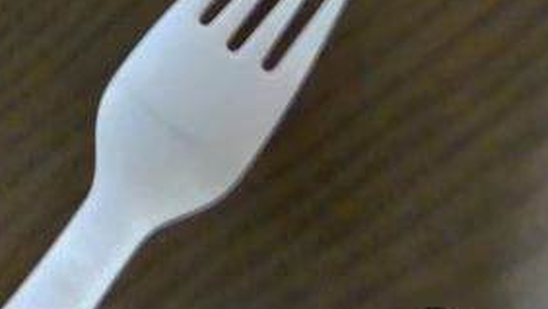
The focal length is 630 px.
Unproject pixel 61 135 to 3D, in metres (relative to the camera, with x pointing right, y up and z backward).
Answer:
(-0.039, 0.004, -0.111)

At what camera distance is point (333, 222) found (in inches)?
4.36

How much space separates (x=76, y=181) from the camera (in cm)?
11.1

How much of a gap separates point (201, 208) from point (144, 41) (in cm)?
3.1

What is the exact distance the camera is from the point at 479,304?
0.111m

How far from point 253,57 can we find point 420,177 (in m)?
0.034

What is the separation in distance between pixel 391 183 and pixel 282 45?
0.097 ft

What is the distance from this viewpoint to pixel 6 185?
112mm

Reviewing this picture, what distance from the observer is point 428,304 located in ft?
0.367

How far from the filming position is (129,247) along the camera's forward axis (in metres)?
0.112

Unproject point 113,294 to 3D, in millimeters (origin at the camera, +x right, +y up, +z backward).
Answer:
(-30, -26, -114)

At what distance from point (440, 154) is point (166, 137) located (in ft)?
0.150

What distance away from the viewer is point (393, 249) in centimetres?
11.1

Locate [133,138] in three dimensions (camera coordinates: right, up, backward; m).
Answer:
(-0.025, 0.003, -0.107)

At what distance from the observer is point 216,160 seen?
10.8 centimetres

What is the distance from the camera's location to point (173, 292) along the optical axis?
11.3 centimetres

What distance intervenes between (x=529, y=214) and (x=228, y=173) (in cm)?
4.9

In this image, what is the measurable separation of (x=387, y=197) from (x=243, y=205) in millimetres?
24
